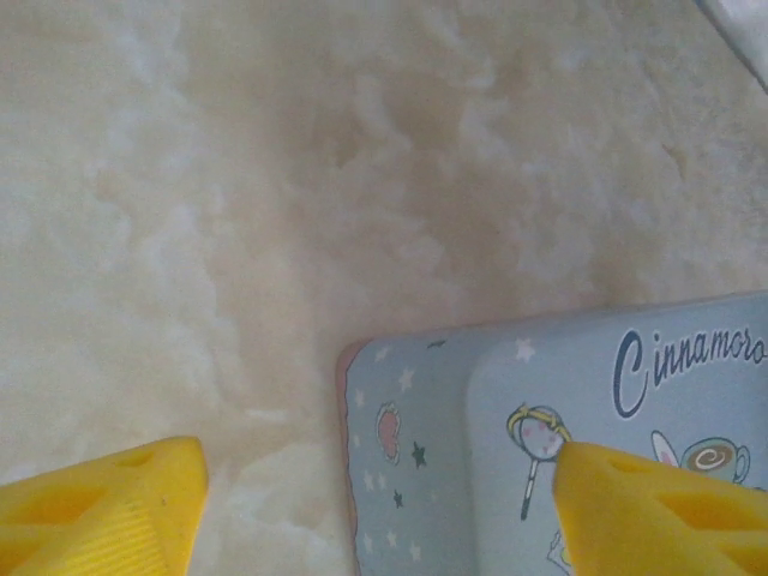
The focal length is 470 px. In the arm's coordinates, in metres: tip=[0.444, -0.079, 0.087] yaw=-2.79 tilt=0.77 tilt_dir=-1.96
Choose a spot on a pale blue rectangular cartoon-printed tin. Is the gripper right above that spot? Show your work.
Pale blue rectangular cartoon-printed tin: pixel (460, 417)
Spot straight below the gripper: (265, 408)
Offset right in the picture ≈ 0.019 m
Offset up in the picture ≈ 0.007 m
Picture right, in the arm's axes = (cos(yaw), sin(yaw)) = (cos(-2.79), sin(-2.79)) = (-0.939, -0.344)
Picture up, in the arm's axes = (-sin(yaw), cos(yaw)) = (0.344, -0.939)
Move = offset right * picture right + offset up * picture up = 0.019 * (-0.939, -0.344) + 0.007 * (0.344, -0.939) = (-0.015, -0.013) m
Goal = tip + move = (0.444, -0.079) + (-0.015, -0.013) = (0.429, -0.092) m
Distance to move = sqrt((-0.015)^2 + (-0.013)^2) = 0.01985 m
Lined up (within 0.02 m)? 0.01985 < 0.02, so yes
